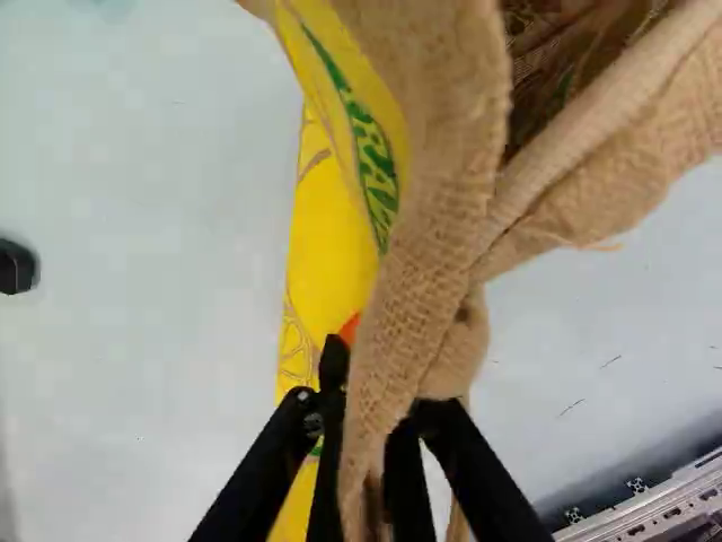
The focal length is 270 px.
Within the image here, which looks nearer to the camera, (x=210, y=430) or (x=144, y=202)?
(x=144, y=202)

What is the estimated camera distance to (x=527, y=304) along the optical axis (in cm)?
35.7

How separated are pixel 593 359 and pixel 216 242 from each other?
542mm

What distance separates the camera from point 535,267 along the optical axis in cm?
34.3

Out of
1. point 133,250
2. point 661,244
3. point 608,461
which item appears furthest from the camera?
point 608,461

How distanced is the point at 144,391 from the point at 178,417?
0.225ft

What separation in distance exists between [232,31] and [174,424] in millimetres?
570

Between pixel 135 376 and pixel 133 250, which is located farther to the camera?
pixel 135 376

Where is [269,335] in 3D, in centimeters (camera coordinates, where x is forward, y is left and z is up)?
(39.0, 14.9, -7.9)

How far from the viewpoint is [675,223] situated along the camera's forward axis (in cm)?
32.0

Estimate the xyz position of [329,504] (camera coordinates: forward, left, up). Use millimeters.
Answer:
(83, 13, -69)

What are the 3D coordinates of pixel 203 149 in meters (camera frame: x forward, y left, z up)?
(0.328, 0.207, 0.163)

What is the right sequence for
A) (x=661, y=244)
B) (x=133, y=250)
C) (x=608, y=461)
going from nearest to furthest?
(x=661, y=244), (x=133, y=250), (x=608, y=461)

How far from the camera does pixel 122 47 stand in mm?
301

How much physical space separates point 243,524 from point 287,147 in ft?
1.126

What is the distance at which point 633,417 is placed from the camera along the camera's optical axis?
39.0 centimetres

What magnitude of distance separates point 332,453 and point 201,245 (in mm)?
357

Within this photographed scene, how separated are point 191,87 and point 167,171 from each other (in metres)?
0.103

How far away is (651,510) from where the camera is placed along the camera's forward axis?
0.340 m

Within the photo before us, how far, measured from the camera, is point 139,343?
1.337ft

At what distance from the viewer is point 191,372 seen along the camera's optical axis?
41.6cm

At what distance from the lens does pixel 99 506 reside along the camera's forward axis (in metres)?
0.520

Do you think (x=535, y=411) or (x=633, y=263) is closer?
(x=633, y=263)
